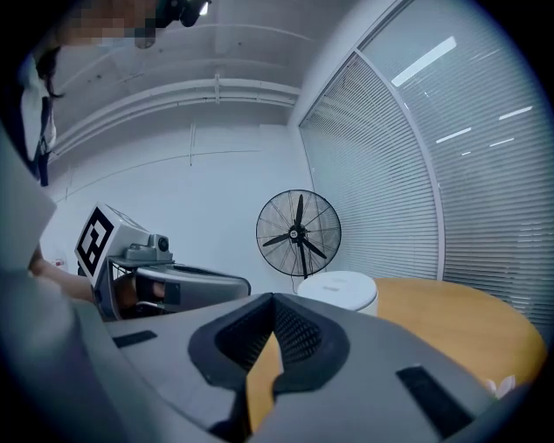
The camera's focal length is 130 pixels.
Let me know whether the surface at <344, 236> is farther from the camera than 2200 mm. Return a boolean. False
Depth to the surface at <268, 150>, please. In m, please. 1.628 m.
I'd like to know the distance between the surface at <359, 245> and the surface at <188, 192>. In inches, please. 68.6 in.
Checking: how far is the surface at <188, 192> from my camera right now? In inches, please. 50.1 in.
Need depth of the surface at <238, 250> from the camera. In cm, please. 137.1 cm.
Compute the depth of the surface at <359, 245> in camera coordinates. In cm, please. 95.8 cm.
